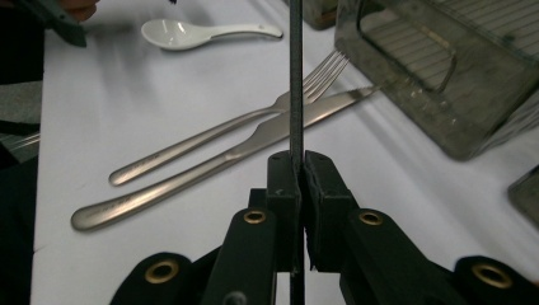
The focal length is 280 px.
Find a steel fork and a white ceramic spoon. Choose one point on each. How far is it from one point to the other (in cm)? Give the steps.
Steel fork: pixel (210, 136), depth ≈ 20.4 cm
White ceramic spoon: pixel (191, 33), depth ≈ 27.5 cm
Difference in the image plane ≈ 11.3 cm
Depth difference = 27.5 - 20.4 = 7.1 cm
Straight-line distance = √(difference in the image plane² + depth difference²) = √(11.3² + 7.1²) = 13.3 cm
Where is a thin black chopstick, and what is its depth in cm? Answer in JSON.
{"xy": [295, 76], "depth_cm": 10.9}
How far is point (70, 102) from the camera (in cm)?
25.1
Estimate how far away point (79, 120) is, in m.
0.236
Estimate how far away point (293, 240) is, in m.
0.075
